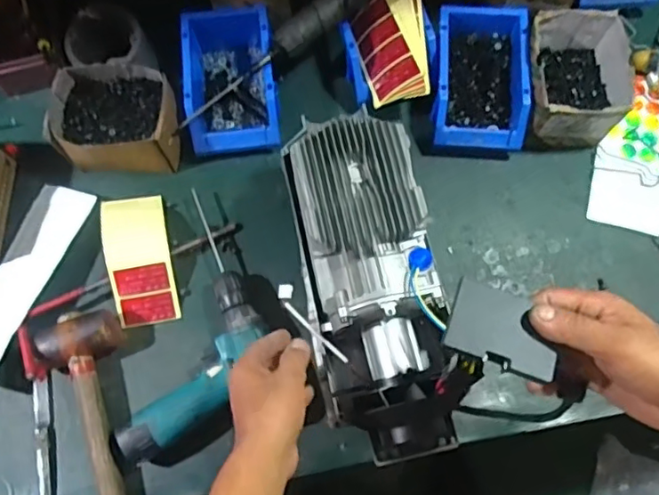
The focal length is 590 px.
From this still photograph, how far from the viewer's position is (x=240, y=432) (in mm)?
481

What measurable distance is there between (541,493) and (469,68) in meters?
0.973

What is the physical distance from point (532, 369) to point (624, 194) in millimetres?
460

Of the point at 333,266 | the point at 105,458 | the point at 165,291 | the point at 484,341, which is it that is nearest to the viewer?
the point at 484,341

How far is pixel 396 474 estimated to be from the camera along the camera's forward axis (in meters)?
1.322

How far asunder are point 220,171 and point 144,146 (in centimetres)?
11.1

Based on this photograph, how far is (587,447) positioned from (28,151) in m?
1.231

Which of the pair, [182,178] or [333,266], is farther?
[182,178]

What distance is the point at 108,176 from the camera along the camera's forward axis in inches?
31.58

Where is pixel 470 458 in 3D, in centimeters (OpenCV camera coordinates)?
(31.8, 47.7, 132.7)

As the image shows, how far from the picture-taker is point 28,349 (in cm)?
66.7

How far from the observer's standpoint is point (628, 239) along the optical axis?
2.472 ft

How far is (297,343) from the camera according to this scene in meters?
0.573

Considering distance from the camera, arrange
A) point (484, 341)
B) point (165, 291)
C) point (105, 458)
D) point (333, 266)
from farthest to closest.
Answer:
point (165, 291)
point (105, 458)
point (333, 266)
point (484, 341)

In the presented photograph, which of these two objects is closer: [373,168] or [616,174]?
[373,168]

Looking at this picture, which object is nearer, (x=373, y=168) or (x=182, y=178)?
(x=373, y=168)

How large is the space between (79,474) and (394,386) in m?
0.408

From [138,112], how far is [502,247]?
49.9 cm

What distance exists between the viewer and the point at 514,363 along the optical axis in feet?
1.388

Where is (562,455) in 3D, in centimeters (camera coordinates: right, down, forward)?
(51.6, 46.0, 129.7)

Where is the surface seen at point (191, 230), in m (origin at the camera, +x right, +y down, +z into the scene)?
(-0.181, -0.023, 0.768)

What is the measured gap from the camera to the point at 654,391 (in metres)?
0.398

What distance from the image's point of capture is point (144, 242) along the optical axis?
729mm
